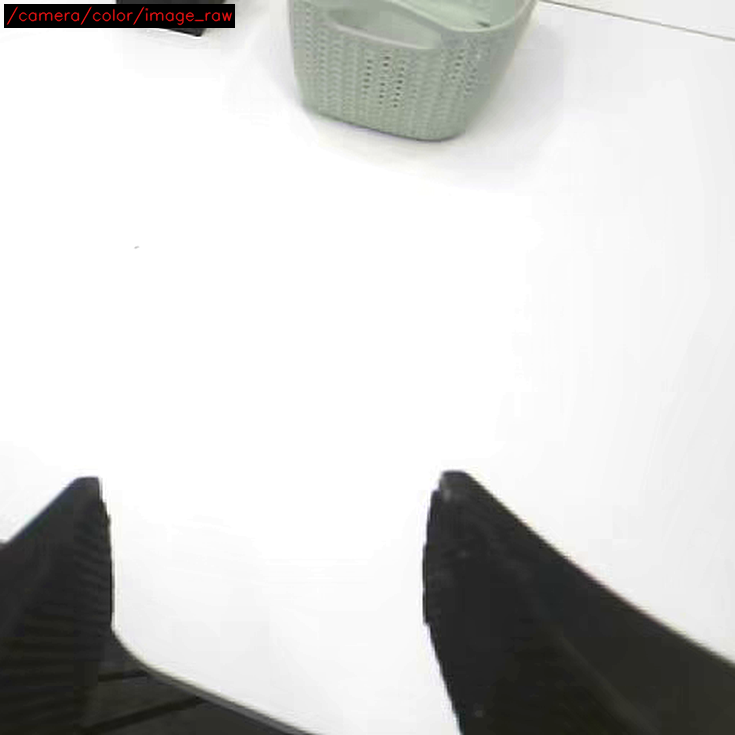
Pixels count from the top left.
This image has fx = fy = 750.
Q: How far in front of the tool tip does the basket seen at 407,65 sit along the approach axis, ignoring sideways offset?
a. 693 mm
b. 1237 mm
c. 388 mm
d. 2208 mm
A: c
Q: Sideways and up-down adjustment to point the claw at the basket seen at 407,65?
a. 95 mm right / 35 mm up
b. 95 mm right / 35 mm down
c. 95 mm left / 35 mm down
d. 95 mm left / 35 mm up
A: a
